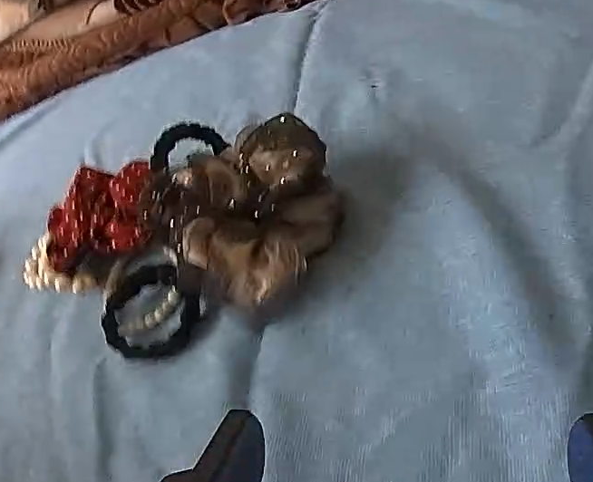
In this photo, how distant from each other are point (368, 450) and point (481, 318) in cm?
6.5

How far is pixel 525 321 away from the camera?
7.47 inches

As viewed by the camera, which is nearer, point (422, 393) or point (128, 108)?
point (422, 393)

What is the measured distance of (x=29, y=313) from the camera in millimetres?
316

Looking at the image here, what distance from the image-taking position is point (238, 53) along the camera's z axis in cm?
45.0

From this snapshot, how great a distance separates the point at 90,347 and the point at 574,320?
0.752 feet

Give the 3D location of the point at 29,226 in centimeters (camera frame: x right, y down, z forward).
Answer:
(-20.3, -1.3, 38.7)

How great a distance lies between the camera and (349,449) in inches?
7.28

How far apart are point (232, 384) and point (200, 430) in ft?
0.077

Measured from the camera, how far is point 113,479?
21.2cm

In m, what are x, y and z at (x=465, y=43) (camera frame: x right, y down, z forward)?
(0.106, -0.131, 0.338)

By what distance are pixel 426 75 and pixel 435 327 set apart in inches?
7.20

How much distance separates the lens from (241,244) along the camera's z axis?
0.765 feet

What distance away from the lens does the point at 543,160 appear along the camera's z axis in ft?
0.793

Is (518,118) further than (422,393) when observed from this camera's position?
Yes

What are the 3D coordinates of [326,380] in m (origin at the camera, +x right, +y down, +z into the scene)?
(0.011, 0.053, 0.208)

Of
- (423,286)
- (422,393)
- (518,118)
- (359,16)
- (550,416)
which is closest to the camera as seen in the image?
(550,416)

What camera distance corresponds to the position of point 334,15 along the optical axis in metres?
0.439

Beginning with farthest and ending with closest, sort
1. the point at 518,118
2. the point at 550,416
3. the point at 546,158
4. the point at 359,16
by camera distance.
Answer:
the point at 359,16 > the point at 518,118 > the point at 546,158 > the point at 550,416

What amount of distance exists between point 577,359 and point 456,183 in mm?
108

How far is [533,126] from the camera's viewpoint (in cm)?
26.0

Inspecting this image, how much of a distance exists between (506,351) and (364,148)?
148 mm

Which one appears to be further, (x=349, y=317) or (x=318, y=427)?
(x=349, y=317)
